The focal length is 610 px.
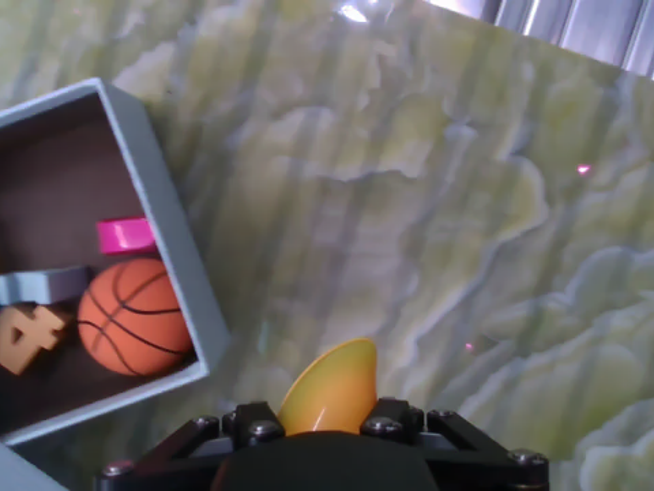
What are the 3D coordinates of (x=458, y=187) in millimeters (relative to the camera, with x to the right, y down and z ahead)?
(75, -33, 351)

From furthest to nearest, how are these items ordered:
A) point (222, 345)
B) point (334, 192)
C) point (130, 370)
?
point (334, 192) > point (222, 345) > point (130, 370)

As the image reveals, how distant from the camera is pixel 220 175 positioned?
0.349 m

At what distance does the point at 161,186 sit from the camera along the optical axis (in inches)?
12.60

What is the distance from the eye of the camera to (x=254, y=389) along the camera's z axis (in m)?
0.360

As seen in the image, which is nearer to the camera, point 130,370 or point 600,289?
point 130,370

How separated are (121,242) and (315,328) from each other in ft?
0.384

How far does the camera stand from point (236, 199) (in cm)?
35.0

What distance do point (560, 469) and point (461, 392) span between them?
76mm

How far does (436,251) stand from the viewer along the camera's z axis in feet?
1.163

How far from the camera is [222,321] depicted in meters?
0.353

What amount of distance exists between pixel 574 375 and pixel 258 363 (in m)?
0.185

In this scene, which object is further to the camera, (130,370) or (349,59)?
(349,59)

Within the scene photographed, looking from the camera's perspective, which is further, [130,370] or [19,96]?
[19,96]

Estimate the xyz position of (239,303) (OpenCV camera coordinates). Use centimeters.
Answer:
(-5.1, 3.3, 35.6)

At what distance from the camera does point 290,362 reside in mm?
359

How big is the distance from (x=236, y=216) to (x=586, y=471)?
256 millimetres

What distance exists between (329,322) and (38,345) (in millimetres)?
158

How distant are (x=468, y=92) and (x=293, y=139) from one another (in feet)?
0.335

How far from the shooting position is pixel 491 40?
345 millimetres

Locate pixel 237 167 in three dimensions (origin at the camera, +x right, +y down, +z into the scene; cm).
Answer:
(-5.1, -4.4, 34.9)

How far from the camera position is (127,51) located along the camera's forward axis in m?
0.342

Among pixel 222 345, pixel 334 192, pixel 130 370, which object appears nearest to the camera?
pixel 130 370
